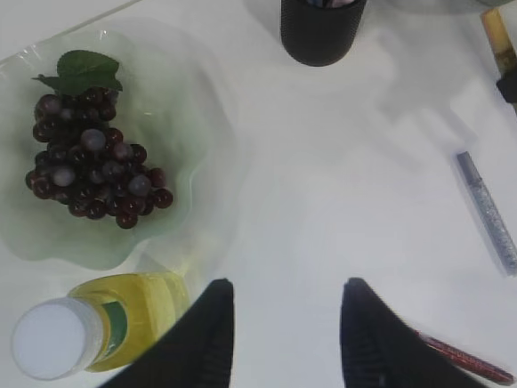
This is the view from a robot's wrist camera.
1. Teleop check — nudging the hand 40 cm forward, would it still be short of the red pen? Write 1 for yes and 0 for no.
0
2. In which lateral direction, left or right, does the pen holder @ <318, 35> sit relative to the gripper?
Right
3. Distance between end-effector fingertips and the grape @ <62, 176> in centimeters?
30.6 cm
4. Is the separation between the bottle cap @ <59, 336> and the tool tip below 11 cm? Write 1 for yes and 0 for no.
0
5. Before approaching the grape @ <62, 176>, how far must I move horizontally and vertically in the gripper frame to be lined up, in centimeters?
Left: 18.3 cm and down: 4.4 cm
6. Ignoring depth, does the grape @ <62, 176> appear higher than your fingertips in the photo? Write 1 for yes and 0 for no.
1
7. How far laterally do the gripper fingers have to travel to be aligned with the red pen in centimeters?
Right: 17.6 cm
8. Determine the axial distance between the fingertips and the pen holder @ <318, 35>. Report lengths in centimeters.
33.5 cm
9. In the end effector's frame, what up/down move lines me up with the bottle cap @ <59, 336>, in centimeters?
Down: 7.5 cm
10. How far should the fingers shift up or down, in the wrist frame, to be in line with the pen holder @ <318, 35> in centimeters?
Up: 6.4 cm
